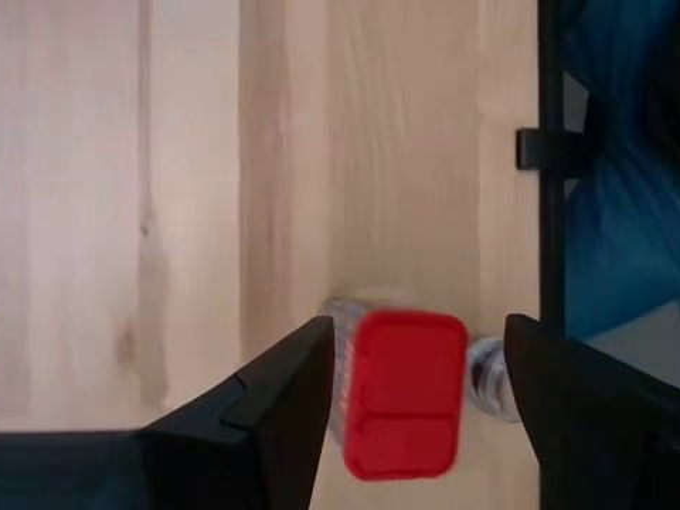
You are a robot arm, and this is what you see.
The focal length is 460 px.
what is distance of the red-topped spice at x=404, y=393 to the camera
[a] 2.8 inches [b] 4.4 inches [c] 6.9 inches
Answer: [c]
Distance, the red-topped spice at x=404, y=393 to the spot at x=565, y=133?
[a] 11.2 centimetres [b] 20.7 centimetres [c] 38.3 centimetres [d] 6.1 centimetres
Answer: [b]
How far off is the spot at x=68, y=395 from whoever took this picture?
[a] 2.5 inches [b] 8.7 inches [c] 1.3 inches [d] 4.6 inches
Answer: [b]
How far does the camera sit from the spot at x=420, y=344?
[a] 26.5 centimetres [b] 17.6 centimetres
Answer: [b]
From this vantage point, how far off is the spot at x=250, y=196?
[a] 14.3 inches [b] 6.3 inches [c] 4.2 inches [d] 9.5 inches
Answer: [d]
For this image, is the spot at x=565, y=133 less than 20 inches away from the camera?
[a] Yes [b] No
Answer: [a]
